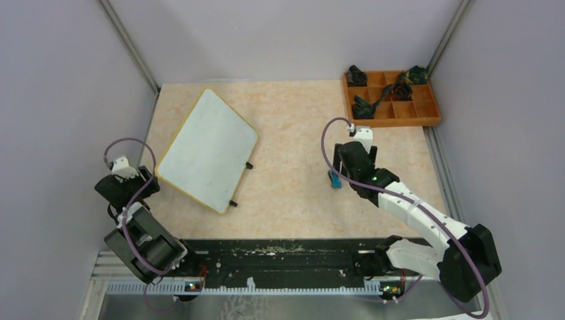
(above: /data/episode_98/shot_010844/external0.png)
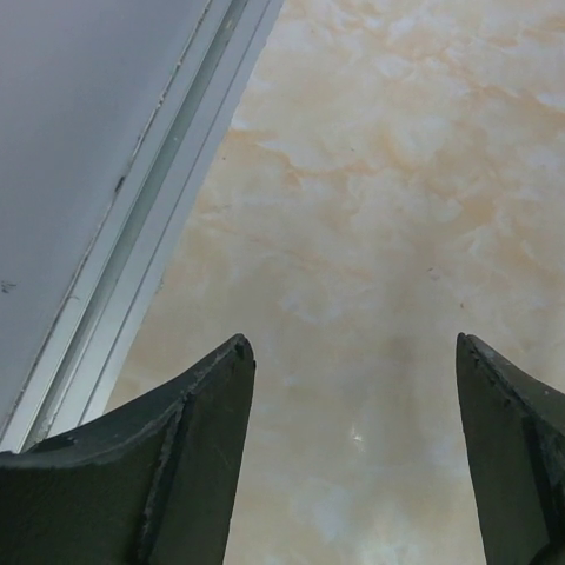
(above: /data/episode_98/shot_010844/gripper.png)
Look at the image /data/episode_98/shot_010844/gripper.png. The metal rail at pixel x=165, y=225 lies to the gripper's left.
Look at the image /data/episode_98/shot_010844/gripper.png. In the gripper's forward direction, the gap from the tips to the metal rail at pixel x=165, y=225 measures 7.5 centimetres.
